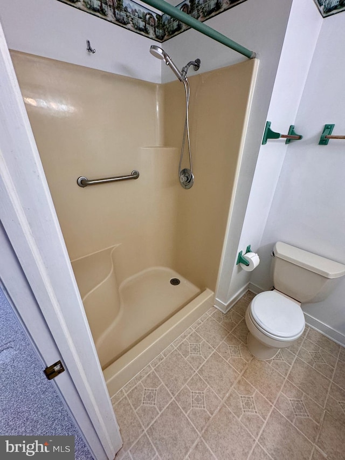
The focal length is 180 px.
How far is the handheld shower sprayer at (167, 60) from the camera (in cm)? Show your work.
Opposite edges: (150, 47), (185, 80)
True size ≈ 26.7 cm
Size in the image = √((185 − 150)² + (80 − 47)²) = 48 px
Distance = focal length × true size ÷ size in the image = 180 × 26.7 ÷ 48 = 100.1 cm
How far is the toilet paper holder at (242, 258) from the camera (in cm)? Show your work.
Opposite edges: (249, 245), (246, 265)
True size ≈ 16.6 cm
Size in the image = √((249 − 246)² + (265 − 245)²) = 20 px
Distance = focal length × true size ÷ size in the image = 180 × 16.6 ÷ 20 = 149.4 cm
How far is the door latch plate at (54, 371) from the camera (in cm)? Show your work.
Opposite edges: (45, 375), (63, 366)
True size ≈ 5.5 cm
Size in the image = √((63 − 45)² + (375 − 366)²) = 20 px
Distance = focal length × true size ÷ size in the image = 180 × 5.5 ÷ 20 = 49.5 cm
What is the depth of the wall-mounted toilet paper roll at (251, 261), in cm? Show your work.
Opposite edges: (240, 263), (259, 263)
True size ≈ 15.0 cm
Size in the image = 259 − 240 = 19 px
Distance = focal length × true size ÷ size in the image = 180 × 15.0 ÷ 19 = 142.1 cm
